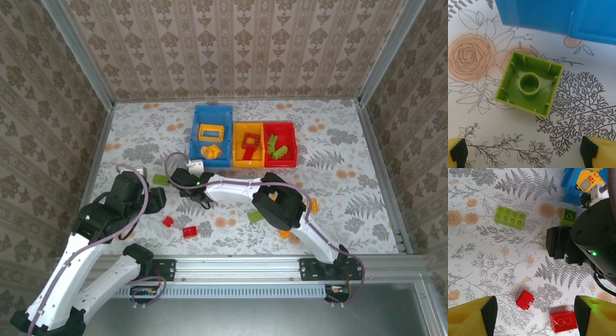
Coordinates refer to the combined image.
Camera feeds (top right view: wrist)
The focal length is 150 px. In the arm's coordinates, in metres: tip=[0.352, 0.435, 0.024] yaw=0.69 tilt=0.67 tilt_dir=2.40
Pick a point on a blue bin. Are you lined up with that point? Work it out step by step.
Blue bin: pixel (569, 18)
Going straight down, the gripper lands at: (524, 142)
Offset right in the picture: about 0.026 m
Offset up in the picture: about 0.061 m
Picture right, in the arm's axes = (cos(yaw), sin(yaw)) = (cos(0.69), sin(0.69)) = (0.771, 0.637)
Picture up, in the arm's axes = (-sin(yaw), cos(yaw)) = (-0.637, 0.771)
Move = offset right * picture right + offset up * picture up = 0.026 * (0.771, 0.637) + 0.061 * (-0.637, 0.771) = (-0.019, 0.064) m
Goal = tip + move = (0.352, 0.435) + (-0.019, 0.064) = (0.333, 0.499) m
Length of the move = sqrt((-0.019)^2 + 0.064^2) = 0.067 m
Lined up (within 0.02 m)? 0.067 >= 0.02, so no
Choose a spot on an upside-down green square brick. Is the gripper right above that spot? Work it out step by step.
Upside-down green square brick: pixel (529, 84)
Going straight down, the gripper lands at: (524, 142)
Offset right in the picture: about 0.005 m
Offset up in the picture: about 0.039 m
Picture right, in the arm's axes = (cos(yaw), sin(yaw)) = (cos(0.69), sin(0.69)) = (0.771, 0.637)
Picture up, in the arm's axes = (-sin(yaw), cos(yaw)) = (-0.637, 0.771)
Move = offset right * picture right + offset up * picture up = 0.005 * (0.771, 0.637) + 0.039 * (-0.637, 0.771) = (-0.021, 0.033) m
Goal = tip + move = (0.352, 0.435) + (-0.021, 0.033) = (0.331, 0.468) m
Length of the move = sqrt((-0.021)^2 + 0.033^2) = 0.039 m
Lined up (within 0.02 m)? 0.039 >= 0.02, so no
